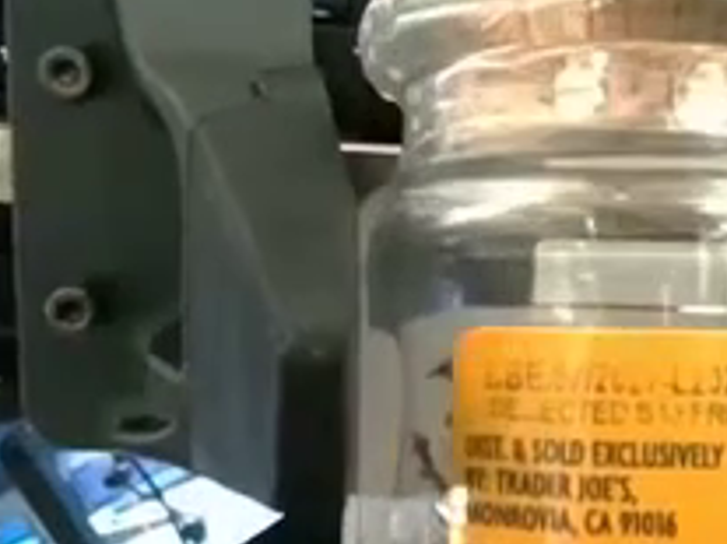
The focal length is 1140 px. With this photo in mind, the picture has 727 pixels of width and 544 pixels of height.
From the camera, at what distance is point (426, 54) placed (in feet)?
0.252

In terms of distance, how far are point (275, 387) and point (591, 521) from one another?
0.78 inches

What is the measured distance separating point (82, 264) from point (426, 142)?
2.31 inches

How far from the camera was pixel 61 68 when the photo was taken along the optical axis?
0.120 m

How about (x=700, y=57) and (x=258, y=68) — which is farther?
(x=258, y=68)

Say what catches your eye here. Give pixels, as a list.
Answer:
- small clear glass jar (630, 472)

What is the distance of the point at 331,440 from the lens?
6.5 cm

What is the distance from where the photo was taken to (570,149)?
0.069 m

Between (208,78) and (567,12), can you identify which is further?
(208,78)

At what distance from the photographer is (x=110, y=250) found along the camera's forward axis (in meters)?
0.124

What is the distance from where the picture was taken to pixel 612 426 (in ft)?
0.211

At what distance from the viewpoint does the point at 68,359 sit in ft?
0.414

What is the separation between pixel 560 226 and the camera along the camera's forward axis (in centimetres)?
6.7

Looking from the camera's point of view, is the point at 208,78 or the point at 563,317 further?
the point at 208,78

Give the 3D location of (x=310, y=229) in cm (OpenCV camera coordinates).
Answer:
(-0.3, -0.3, 7.4)

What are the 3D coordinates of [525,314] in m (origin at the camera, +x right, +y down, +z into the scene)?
(0.010, 0.003, 0.067)

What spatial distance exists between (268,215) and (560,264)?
0.067 feet
